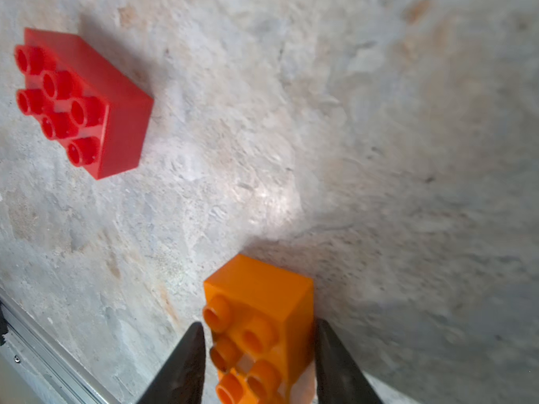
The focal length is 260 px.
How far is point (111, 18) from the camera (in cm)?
10.1
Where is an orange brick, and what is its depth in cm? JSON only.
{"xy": [258, 312], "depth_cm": 7.9}
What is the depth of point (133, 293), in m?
0.151
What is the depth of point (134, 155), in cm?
11.1
